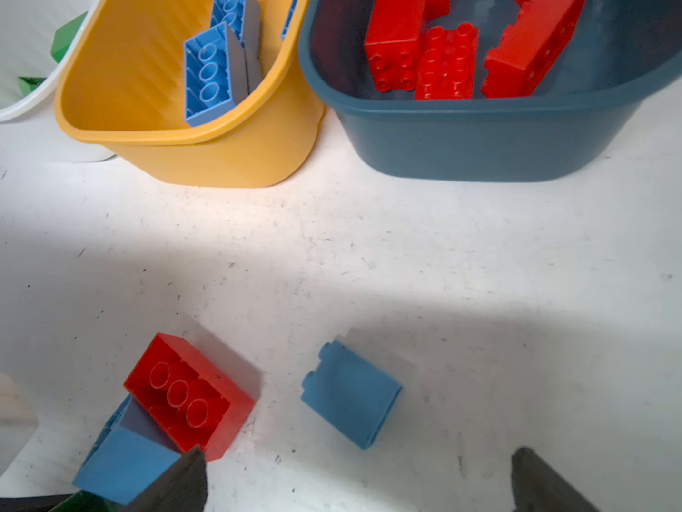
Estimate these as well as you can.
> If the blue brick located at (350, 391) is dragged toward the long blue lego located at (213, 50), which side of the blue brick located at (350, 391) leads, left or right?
Left.
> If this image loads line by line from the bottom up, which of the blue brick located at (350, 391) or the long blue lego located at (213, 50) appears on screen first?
The blue brick.
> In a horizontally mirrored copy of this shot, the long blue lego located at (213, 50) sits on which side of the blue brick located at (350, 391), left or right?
Right.
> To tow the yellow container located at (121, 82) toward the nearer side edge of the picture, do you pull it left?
Yes.
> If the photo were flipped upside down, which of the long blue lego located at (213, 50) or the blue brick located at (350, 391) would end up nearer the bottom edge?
The long blue lego.
